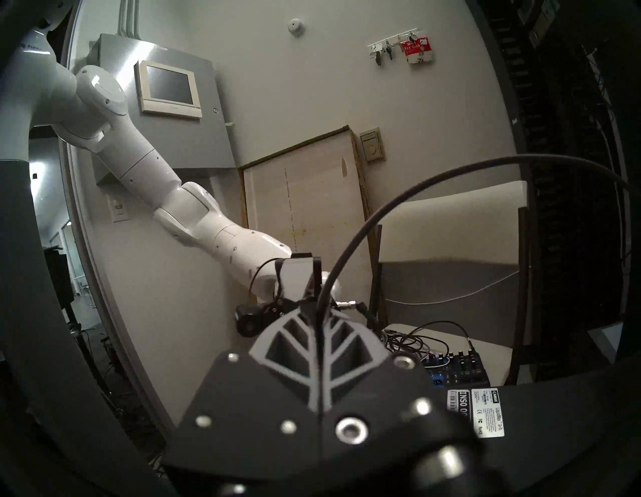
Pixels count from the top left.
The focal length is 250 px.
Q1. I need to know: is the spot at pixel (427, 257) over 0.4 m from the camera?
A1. Yes

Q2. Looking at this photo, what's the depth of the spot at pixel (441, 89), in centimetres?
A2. I'd estimate 86.0 cm.

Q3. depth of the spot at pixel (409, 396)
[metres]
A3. Somewhere near 0.061 m.

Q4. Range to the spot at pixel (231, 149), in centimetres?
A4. Roughly 132.3 cm from the viewpoint.

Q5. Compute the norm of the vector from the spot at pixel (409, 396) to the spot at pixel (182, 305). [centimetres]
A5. 126.6 cm or so.

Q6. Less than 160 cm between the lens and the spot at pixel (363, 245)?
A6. Yes

